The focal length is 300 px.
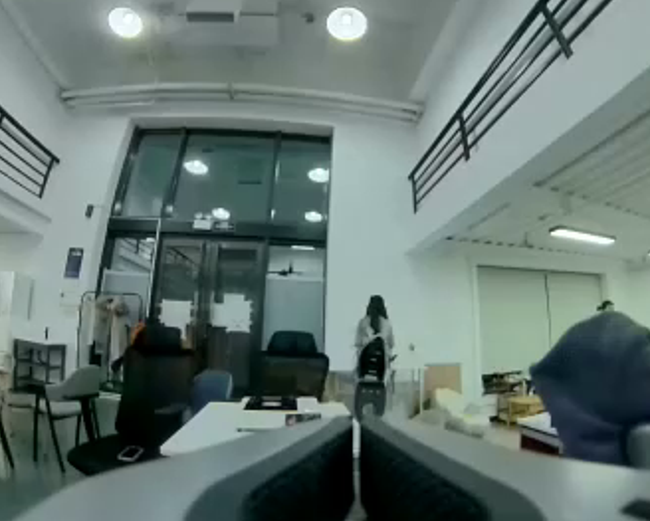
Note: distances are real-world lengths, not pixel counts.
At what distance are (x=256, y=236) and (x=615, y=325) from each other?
4.522m

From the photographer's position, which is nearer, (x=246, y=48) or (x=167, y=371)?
(x=167, y=371)

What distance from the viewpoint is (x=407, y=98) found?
15.518ft

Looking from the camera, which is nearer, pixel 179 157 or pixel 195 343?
pixel 195 343

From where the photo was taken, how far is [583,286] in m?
4.629

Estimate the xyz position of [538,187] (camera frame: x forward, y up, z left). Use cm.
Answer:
(261.0, 78.6, -218.4)

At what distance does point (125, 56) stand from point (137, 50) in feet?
0.938

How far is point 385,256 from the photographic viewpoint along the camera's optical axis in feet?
14.319

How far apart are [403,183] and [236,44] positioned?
3370 millimetres

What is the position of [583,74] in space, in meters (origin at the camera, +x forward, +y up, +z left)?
(1.394, 1.283, -1.687)

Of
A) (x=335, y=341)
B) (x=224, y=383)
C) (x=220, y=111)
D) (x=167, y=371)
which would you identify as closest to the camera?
(x=167, y=371)

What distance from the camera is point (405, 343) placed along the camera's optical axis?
13.145 feet

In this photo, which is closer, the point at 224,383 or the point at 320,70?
the point at 224,383

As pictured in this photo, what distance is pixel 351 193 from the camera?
4.574 metres

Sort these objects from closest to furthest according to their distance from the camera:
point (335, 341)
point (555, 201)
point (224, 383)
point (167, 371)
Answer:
point (167, 371) → point (224, 383) → point (555, 201) → point (335, 341)

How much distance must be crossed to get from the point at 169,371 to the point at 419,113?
507.8 cm

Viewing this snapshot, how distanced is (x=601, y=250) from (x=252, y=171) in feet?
21.468

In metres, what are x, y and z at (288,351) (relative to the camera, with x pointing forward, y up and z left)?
(2.040, -0.637, 0.263)

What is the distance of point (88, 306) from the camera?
11.955ft

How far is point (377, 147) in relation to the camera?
189.35 inches

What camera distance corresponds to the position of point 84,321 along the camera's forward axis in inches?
141.83

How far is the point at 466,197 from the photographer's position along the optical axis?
2853 millimetres

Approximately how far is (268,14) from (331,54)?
1.360 metres
